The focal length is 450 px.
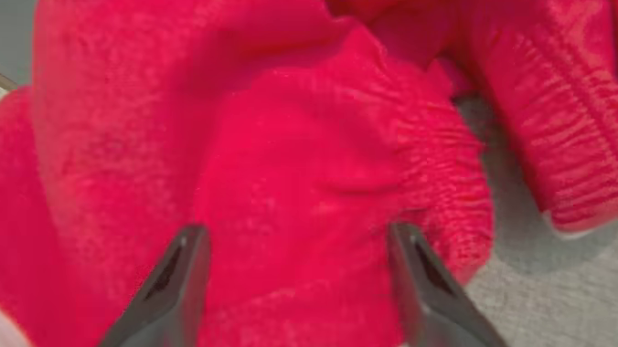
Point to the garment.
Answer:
(293,94)

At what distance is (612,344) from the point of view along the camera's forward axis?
0.370 ft

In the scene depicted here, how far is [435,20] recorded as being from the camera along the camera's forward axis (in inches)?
4.85

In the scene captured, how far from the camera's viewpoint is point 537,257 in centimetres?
12.7

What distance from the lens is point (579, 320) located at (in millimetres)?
117

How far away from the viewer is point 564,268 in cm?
12.5

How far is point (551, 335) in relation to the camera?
115mm

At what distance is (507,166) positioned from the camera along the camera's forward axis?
0.14 metres
